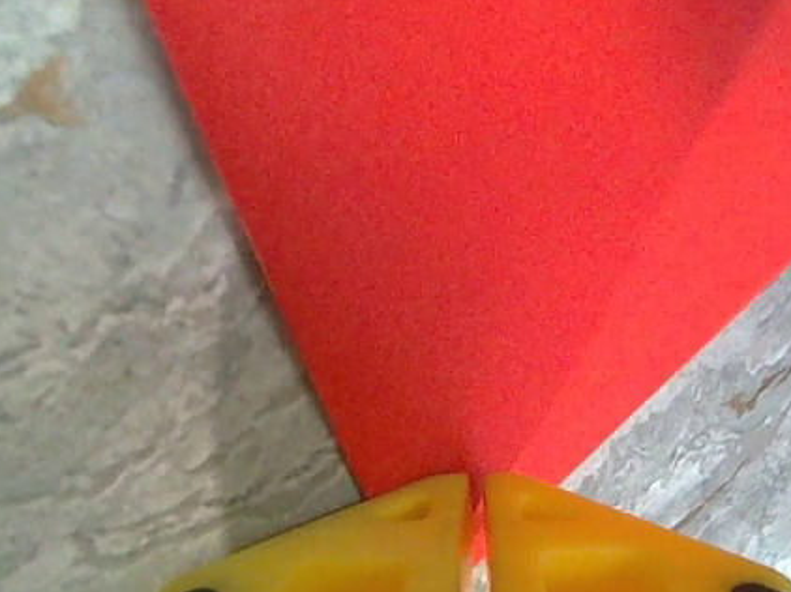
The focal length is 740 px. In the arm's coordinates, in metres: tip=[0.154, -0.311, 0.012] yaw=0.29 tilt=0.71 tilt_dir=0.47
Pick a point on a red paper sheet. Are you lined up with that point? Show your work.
Red paper sheet: at (493, 34)
Spot straight below the gripper: (464, 509)
Offset right in the image ≈ 0.002 m
Offset up in the image ≈ 0.059 m
Image right, in the arm's axes = (cos(yaw), sin(yaw)) = (cos(0.29), sin(0.29)) = (0.958, 0.286)
Image up, in the arm's axes = (-sin(yaw), cos(yaw)) = (-0.286, 0.958)
Move = offset right × image right + offset up × image up = 0.002 × (0.958, 0.286) + 0.059 × (-0.286, 0.958) = (-0.015, 0.057) m
Target = tip + move = (0.154, -0.311) + (-0.015, 0.057) = (0.139, -0.254) m
Distance to move = √((-0.015)² + 0.057²) = 0.059 m
Lined up (within 0.02 m)? 0.059 ≥ 0.02, so no
